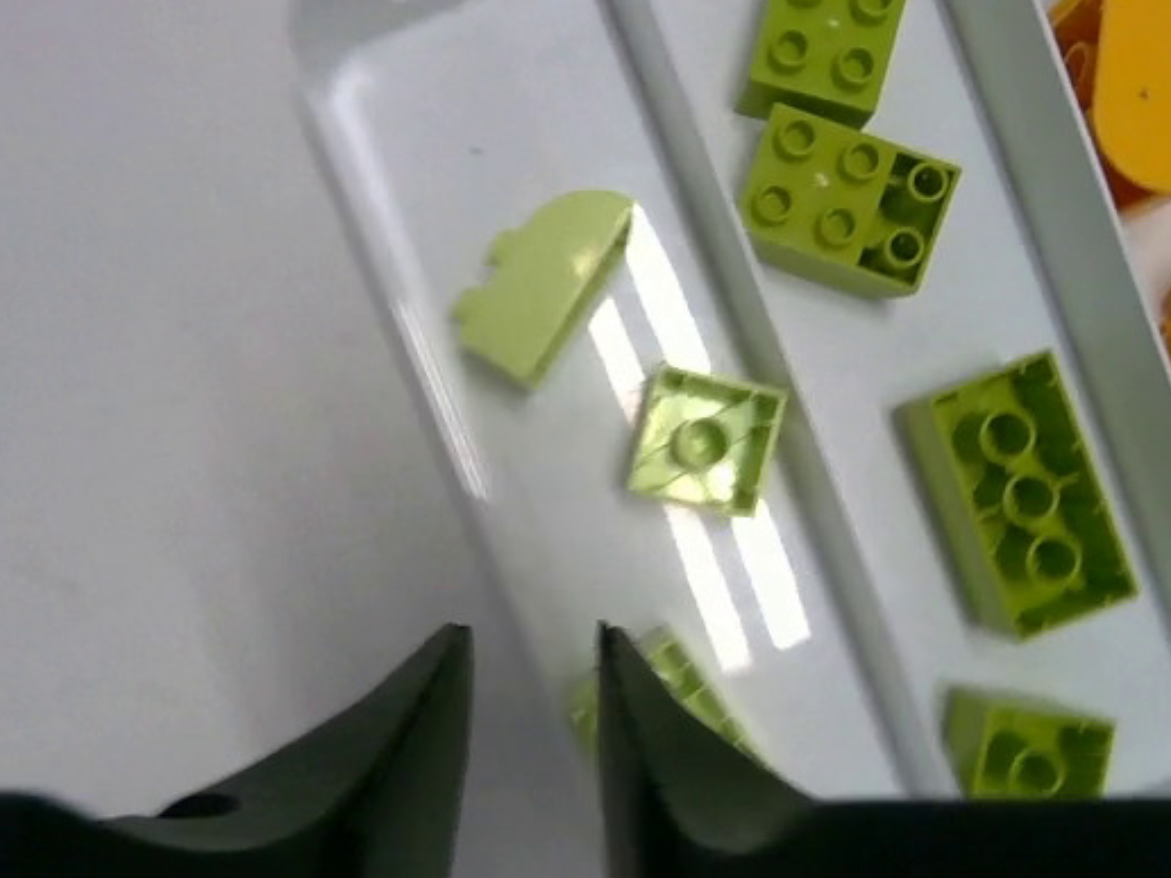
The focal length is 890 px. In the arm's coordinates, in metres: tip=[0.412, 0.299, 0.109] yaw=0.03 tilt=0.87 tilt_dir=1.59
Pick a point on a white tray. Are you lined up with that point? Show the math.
White tray: pixel (386, 257)
Where the gripper would land if lowered vertically: (543, 607)
Gap right in the image ≈ -0.042 m
Gap up in the image ≈ 0.091 m
Image right, in the arm's axes = (cos(yaw), sin(yaw)) = (cos(0.03), sin(0.03)) = (1.000, 0.030)
Image up, in the arm's axes = (-sin(yaw), cos(yaw)) = (-0.030, 1.000)
Move = gap right · image right + gap up · image up = -0.042 · (1.000, 0.030) + 0.091 · (-0.030, 1.000) = (-0.045, 0.090) m
Target = tip + move = (0.412, 0.299) + (-0.045, 0.090) = (0.367, 0.389) m
Distance to move = √((-0.045)² + 0.090²) = 0.101 m
Lined up (within 0.02 m)? 0.101 ≥ 0.02, so no
